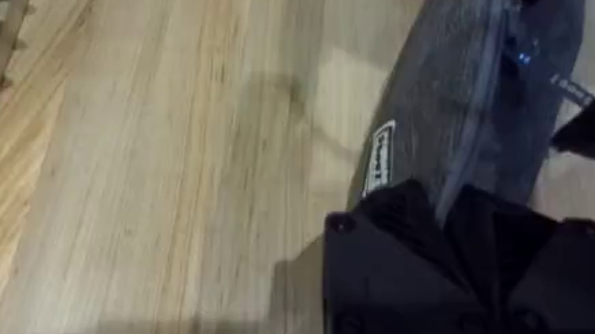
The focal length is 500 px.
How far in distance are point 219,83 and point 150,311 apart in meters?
0.127

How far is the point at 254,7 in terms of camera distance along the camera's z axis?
11.96 inches

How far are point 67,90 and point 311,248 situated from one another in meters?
0.158

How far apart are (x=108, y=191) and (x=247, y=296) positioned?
8.9 cm

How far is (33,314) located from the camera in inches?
9.25

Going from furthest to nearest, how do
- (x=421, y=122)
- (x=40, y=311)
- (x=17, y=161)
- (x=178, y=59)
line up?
(x=178, y=59), (x=17, y=161), (x=40, y=311), (x=421, y=122)

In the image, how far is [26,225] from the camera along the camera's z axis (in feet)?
0.814

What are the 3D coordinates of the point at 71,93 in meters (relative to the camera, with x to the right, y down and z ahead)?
(-0.123, -0.040, 0.274)

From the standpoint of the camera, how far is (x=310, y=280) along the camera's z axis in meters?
0.252

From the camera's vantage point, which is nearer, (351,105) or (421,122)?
(421,122)

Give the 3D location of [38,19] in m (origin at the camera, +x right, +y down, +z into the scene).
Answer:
(-0.148, -0.084, 0.287)

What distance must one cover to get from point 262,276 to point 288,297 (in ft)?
0.055

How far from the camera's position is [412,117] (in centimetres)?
21.2

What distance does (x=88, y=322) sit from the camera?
0.236m

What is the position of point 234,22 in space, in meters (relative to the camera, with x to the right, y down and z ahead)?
(-0.038, -0.087, 0.299)

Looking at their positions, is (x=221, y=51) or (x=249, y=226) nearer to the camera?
(x=249, y=226)

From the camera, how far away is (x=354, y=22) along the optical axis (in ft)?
1.008

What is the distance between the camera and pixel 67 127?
0.876ft

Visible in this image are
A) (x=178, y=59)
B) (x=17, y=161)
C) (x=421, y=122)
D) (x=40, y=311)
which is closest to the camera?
(x=421, y=122)

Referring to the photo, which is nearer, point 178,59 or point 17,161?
point 17,161

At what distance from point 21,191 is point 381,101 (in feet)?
0.644

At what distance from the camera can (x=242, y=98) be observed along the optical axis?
282mm

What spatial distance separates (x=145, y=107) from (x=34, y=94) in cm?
5.8
